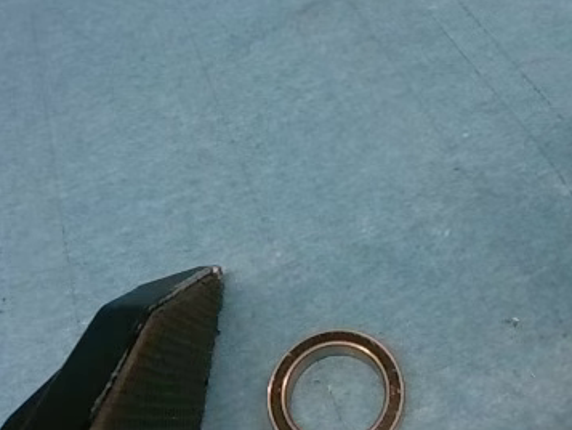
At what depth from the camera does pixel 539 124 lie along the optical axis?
0.124 meters

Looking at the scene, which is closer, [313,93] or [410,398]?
[410,398]

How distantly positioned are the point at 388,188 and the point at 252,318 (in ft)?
0.117

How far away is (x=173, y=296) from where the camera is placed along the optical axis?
89mm

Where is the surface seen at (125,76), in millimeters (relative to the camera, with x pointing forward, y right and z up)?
(152, -37, 32)

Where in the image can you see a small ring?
(334, 398)

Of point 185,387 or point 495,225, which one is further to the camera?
point 495,225

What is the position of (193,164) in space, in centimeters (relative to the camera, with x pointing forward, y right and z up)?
(13.3, -1.9, 1.0)

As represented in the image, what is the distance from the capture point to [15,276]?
0.404 ft

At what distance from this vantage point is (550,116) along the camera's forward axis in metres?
0.125

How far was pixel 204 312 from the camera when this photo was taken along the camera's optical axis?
0.332 ft

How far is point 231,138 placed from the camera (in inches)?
5.32

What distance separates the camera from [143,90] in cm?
14.8

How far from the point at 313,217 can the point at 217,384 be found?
0.035 meters

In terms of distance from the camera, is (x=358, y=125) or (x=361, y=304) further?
(x=358, y=125)

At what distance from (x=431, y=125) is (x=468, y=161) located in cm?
1.2

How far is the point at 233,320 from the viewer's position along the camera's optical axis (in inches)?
4.32
